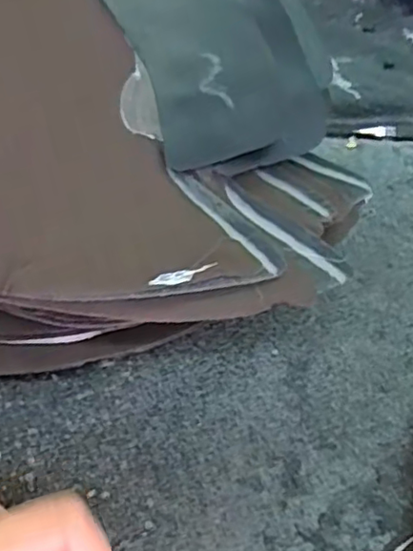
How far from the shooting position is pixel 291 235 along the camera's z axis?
0.808 ft

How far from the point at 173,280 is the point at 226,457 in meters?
0.11

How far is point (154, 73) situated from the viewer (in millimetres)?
258

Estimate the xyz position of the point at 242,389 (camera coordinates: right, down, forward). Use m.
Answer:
(0.018, 0.057, 0.302)

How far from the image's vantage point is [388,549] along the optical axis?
10.88 inches

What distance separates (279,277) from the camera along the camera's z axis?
0.23 meters

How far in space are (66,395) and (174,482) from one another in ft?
0.22

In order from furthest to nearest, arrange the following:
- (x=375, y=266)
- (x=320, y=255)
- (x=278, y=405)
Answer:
(x=375, y=266), (x=278, y=405), (x=320, y=255)

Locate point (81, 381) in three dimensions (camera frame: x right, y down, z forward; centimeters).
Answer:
(-6.1, 5.2, 29.4)

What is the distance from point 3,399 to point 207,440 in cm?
9.9

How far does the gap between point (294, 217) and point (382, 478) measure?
0.441 ft

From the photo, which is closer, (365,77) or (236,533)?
(236,533)

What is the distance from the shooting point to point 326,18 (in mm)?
442

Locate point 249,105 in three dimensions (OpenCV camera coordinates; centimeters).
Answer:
(1.7, -6.9, 25.5)

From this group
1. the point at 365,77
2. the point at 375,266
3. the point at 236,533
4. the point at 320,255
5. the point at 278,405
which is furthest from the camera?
the point at 365,77

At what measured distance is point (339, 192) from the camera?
0.27 m

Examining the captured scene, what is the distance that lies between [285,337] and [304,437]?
5.1 centimetres

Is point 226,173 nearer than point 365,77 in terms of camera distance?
Yes

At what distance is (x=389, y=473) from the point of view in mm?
293

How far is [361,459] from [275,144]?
0.504ft

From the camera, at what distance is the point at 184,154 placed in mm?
248

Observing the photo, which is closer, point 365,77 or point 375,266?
point 375,266

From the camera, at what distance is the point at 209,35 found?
0.26 meters
